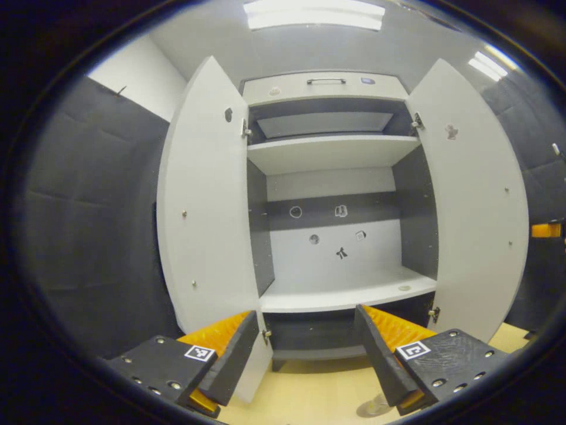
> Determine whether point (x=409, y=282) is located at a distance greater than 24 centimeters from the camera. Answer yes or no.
yes
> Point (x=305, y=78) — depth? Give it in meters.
0.479
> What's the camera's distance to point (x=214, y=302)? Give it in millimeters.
251
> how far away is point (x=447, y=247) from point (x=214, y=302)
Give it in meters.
0.519
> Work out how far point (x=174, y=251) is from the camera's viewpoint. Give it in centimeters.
19.4
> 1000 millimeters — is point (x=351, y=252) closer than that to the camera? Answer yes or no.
yes
